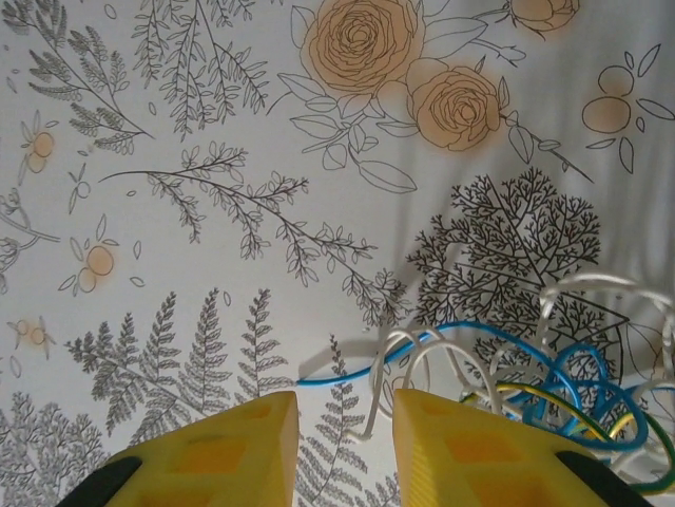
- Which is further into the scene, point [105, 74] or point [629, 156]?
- point [105, 74]
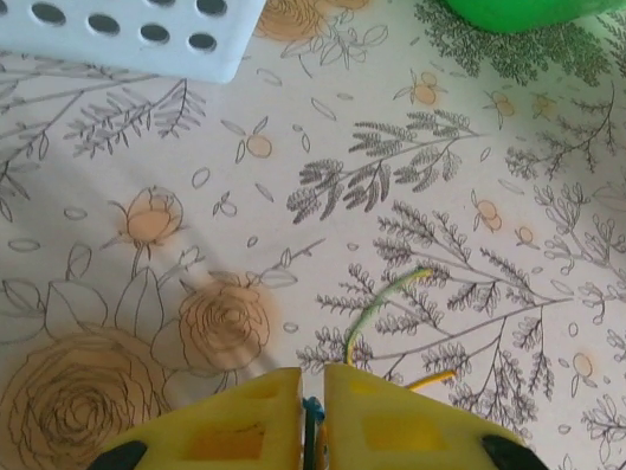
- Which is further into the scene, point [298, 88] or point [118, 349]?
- point [298, 88]
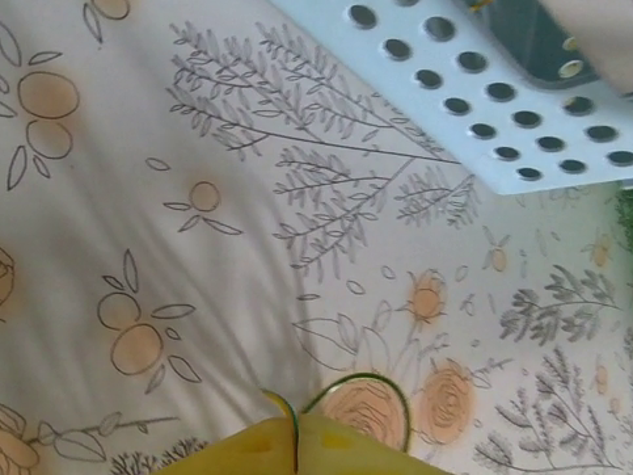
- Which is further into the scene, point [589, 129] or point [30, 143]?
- point [589, 129]
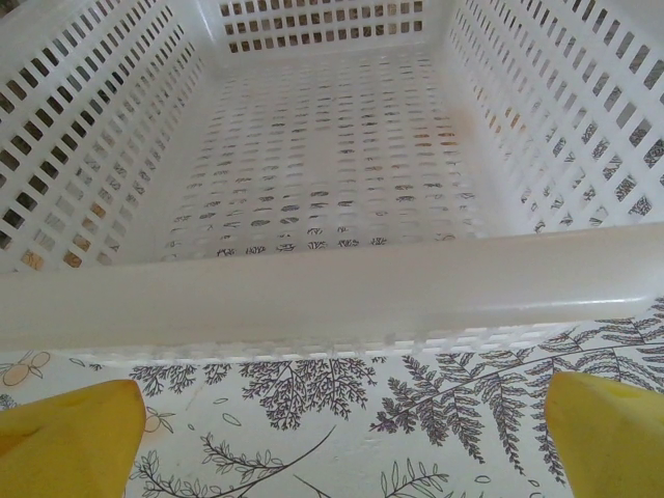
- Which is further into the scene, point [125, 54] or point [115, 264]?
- point [125, 54]
